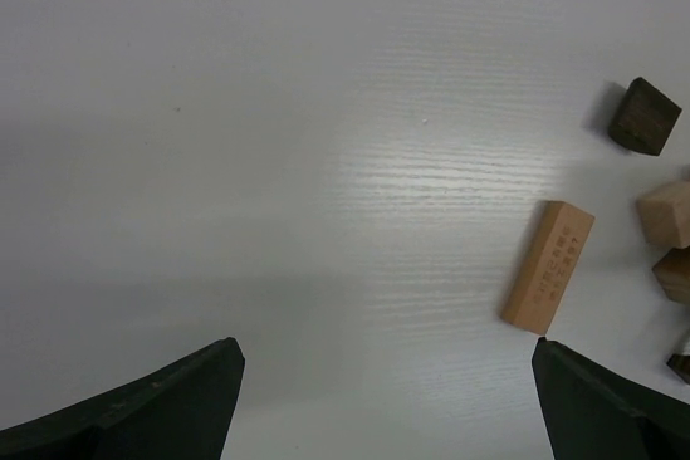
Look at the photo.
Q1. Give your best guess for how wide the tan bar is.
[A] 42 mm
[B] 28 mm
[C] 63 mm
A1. [B] 28 mm

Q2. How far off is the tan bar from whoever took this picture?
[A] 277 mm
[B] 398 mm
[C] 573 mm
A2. [A] 277 mm

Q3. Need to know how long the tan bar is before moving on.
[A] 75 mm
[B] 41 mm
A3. [A] 75 mm

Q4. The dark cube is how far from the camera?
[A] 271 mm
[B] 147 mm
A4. [A] 271 mm

